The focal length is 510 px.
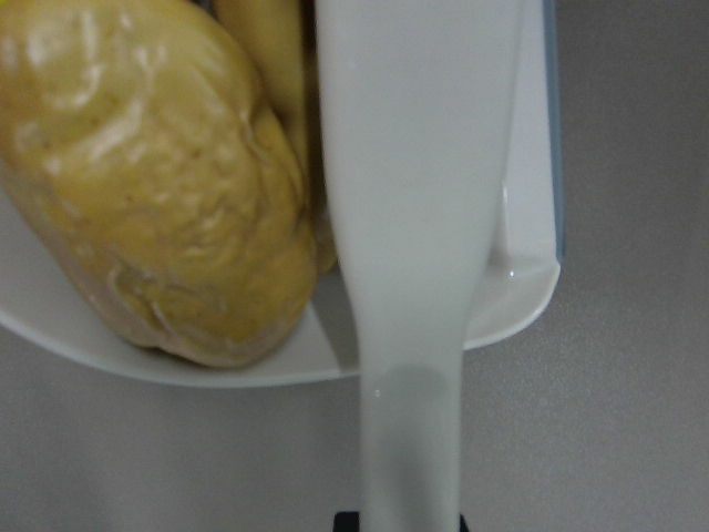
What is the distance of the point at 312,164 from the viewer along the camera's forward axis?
11.7cm

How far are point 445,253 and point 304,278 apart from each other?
0.109ft

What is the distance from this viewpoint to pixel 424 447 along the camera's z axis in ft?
0.38

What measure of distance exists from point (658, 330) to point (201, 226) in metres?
0.17

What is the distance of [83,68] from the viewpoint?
0.09 m

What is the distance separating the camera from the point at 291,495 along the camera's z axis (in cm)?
22.9

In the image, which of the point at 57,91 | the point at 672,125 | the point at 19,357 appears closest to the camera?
the point at 57,91

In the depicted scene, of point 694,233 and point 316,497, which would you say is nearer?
point 694,233

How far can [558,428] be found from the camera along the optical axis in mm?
207

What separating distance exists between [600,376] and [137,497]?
0.683ft

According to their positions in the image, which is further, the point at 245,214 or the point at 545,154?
the point at 545,154

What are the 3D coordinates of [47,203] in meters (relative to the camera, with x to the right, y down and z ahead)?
(-0.057, -0.011, 0.094)

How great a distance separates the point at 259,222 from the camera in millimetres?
102

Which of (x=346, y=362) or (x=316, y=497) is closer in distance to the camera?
(x=346, y=362)

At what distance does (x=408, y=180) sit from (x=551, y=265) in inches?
3.87

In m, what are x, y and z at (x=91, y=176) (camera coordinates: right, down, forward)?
(-0.046, -0.015, 0.090)

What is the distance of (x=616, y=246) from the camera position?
0.18m

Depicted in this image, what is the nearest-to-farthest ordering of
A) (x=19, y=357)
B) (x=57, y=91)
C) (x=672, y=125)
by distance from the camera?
1. (x=57, y=91)
2. (x=672, y=125)
3. (x=19, y=357)

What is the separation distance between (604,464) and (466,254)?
157mm

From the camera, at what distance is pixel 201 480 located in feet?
0.75

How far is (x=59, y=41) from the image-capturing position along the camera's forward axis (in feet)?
0.27

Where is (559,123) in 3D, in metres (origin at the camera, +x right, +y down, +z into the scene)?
(0.065, -0.045, 0.162)

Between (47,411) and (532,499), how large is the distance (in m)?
0.21
